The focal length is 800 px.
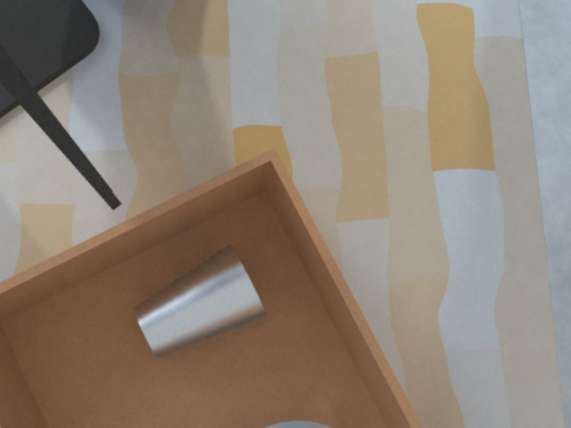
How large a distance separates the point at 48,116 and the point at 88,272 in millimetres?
302

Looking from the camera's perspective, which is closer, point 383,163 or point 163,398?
point 163,398

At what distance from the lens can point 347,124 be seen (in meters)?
0.70

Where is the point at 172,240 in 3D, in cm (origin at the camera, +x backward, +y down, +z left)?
(-67.2, 2.2, 9.6)

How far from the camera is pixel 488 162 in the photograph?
0.70 meters

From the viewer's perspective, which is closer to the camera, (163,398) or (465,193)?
(163,398)

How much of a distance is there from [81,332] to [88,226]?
89 mm

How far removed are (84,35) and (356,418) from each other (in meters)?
0.40

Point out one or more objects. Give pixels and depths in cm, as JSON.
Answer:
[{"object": "cup", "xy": [201, 307], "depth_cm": 60.0}]

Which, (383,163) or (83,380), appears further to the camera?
(383,163)

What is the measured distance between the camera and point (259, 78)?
704 mm

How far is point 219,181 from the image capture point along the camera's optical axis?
1.851 feet

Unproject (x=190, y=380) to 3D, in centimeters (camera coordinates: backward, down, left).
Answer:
(-65.4, 13.7, 7.8)

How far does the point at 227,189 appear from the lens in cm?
59.4

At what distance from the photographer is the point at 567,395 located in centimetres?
137.4

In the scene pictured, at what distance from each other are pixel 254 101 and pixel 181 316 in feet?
0.69

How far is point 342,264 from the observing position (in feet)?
2.24

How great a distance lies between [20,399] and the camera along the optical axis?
60.0cm
